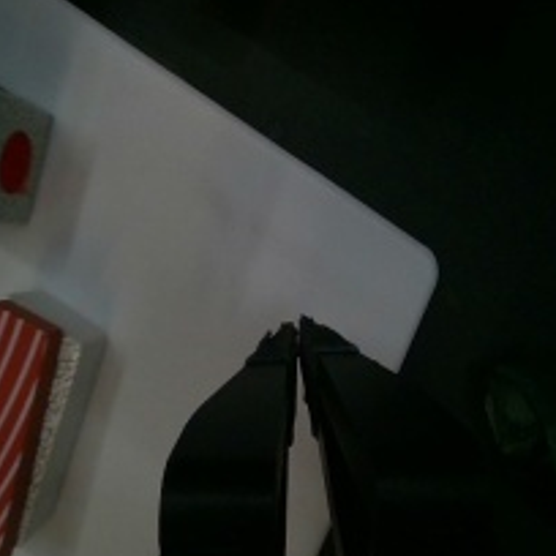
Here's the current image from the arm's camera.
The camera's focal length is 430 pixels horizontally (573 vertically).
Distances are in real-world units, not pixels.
How far is the point at (497, 211) located from the point at (511, 271)? A rough figure will do.
2 cm
Tell me the distance from the viewpoint to the point at (377, 317). A rough figure will do.
18 cm
Q: distance between the point at (173, 9) and the point at (276, 44)? A rough figure will do.
5 cm
Using depth, how far is the point at (126, 47) from the point at (205, 235)? A rough figure will do.
7 cm
How far does the point at (497, 211) lie from the point of view of this shot? A rough figure will do.
20 cm
From the camera, how far is the point at (276, 44)? A rough figure will do.
20 cm
does the camera sit more than 30 cm from the point at (173, 9)
no
